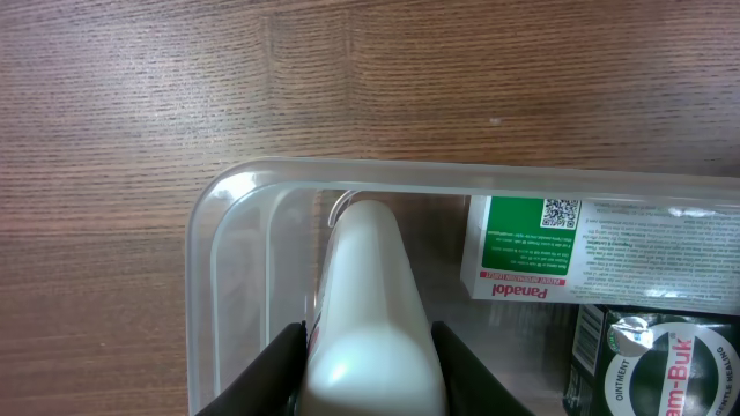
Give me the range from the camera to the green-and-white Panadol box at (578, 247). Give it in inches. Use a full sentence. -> The estimated depth of the green-and-white Panadol box at (578, 247) from the camera is 5.8 in.
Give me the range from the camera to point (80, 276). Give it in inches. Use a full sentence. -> The estimated depth of point (80, 276) from the camera is 7.8 in.
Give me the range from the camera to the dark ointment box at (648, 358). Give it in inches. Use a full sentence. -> The estimated depth of the dark ointment box at (648, 358) from the camera is 6.0 in.
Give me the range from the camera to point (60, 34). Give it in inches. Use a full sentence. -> The estimated depth of point (60, 34) from the camera is 6.9 in.
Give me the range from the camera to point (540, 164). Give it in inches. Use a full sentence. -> The estimated depth of point (540, 164) from the camera is 6.9 in.
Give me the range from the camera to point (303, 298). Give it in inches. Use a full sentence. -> The estimated depth of point (303, 298) from the camera is 7.6 in.
